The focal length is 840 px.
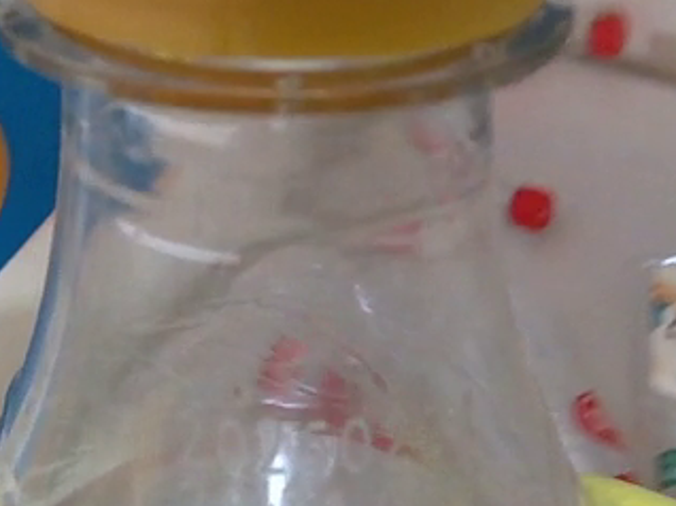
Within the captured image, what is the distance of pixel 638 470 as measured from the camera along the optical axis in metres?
0.465

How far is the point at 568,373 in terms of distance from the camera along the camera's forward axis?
0.541 m

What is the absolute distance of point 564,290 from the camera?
57.6 centimetres

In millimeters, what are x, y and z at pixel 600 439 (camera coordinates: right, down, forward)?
(139, 99, 464)

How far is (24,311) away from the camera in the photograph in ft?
2.271

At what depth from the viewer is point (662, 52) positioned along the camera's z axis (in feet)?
2.093

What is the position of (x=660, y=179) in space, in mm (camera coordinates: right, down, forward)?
(218, -51, 591)

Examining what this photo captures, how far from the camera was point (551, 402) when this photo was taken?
0.538 meters

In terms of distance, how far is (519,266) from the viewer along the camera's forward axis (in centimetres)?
60.1

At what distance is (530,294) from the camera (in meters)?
0.585

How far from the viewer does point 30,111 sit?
62.7cm
